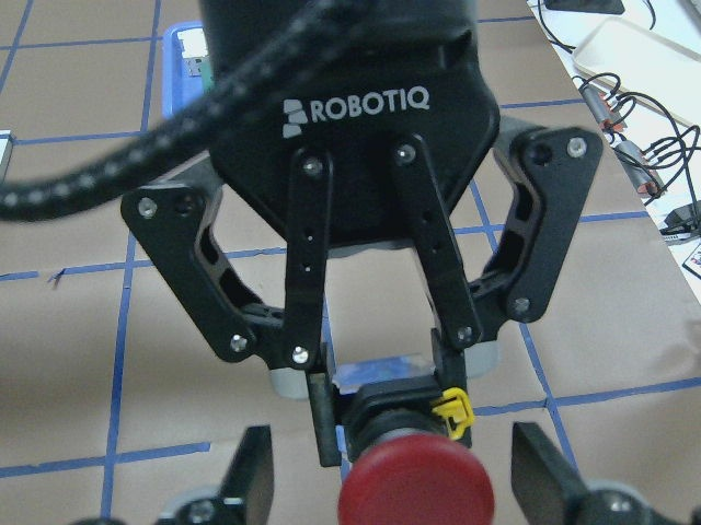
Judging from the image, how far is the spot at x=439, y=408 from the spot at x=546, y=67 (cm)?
87.9 cm.
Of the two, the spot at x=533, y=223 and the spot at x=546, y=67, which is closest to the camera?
The spot at x=533, y=223.
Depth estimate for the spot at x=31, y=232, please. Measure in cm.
67.3 cm.
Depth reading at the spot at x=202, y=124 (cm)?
10.1 cm.
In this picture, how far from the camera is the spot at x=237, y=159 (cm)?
15.0 cm.
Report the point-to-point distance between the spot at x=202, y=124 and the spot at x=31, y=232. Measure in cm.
70.1 cm.
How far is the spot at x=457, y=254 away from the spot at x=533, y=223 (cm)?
2.7 cm.
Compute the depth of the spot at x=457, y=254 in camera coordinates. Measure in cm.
15.6 cm.
